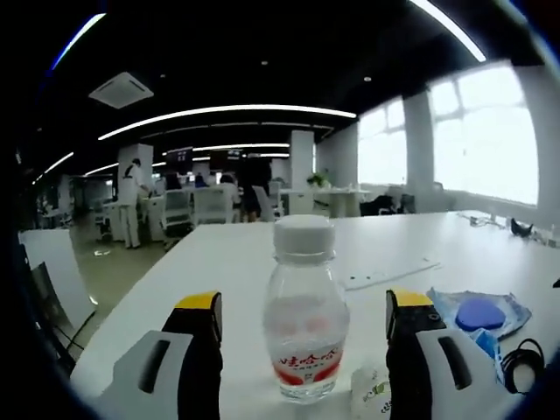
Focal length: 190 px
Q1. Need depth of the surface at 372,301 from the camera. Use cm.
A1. 27.5 cm.

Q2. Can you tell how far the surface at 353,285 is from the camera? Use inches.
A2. 12.9 in.

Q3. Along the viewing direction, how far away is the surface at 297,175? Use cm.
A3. 554.4 cm.

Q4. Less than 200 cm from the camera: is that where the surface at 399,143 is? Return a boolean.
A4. False

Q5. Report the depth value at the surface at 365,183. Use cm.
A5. 408.4 cm.

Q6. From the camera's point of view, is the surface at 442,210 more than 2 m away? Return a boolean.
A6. False

